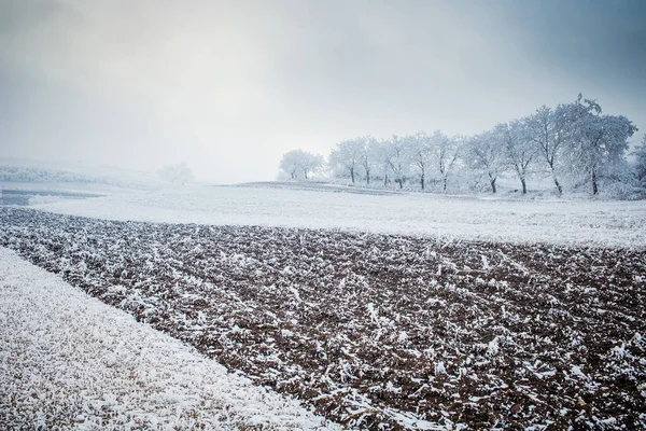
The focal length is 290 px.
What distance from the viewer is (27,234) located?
21.7 metres

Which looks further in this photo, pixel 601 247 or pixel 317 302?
pixel 601 247

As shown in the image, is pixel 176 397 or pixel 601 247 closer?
pixel 176 397

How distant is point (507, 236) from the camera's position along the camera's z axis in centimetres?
1905

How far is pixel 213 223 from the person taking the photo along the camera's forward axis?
90.0 ft

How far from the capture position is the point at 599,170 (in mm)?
41250

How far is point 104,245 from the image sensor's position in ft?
62.6

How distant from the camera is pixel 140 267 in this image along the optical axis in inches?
586

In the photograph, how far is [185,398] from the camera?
20.7 ft

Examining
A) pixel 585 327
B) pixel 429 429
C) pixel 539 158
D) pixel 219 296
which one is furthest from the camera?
pixel 539 158

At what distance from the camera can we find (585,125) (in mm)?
42312

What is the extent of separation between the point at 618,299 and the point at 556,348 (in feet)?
16.3

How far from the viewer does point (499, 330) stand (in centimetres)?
907

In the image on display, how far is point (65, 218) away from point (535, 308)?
1567 inches

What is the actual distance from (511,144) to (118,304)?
64.8 m

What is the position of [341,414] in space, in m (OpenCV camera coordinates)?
(0.39, 4.10, 6.01)

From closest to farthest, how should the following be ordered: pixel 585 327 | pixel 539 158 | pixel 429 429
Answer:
pixel 429 429 → pixel 585 327 → pixel 539 158

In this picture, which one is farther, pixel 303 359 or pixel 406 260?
pixel 406 260

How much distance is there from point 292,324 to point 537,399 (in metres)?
6.61

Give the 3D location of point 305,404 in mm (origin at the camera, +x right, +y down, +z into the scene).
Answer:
(-383, 4078, 6281)

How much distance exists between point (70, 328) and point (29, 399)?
342 cm

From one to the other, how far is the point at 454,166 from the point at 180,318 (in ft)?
237

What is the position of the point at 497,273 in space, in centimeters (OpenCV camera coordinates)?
(812, 267, 1351)
